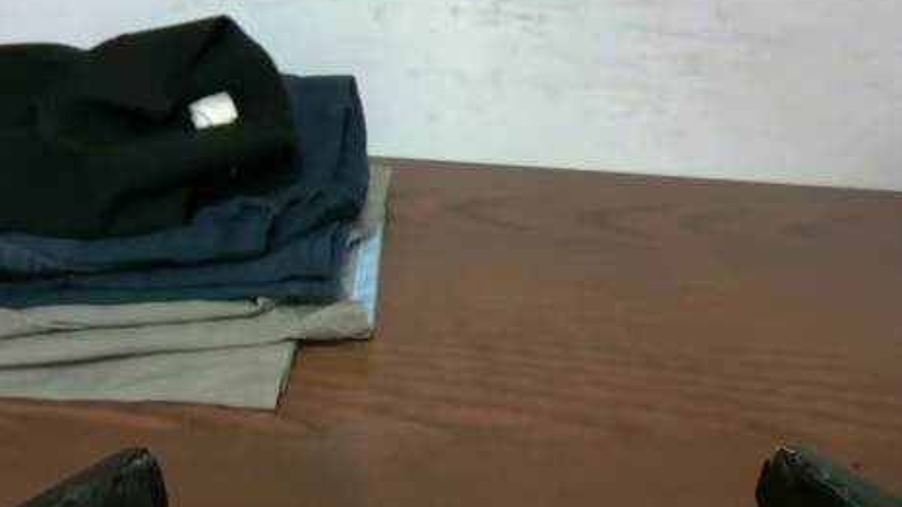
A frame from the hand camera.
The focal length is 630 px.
> What's the forward offset of the white tag from the fingertips along the tool axis? Give it in centimeters. Tell me briefly.
About 34.8 centimeters.
> What's the forward offset of the cloth located at (45, 144) from the fingertips along the tool axis? Give it in centimeters. Tell me briefly.
28.4 centimeters or so.
> For alignment with the cloth located at (45, 144), what lateral step should the arm take? Give it in centimeters. Tell me briefly.
24.5 centimeters to the left or so.
> Looking at the image, is the white tag situated on the gripper's left or right? Tell me briefly.
From what I can see, left.
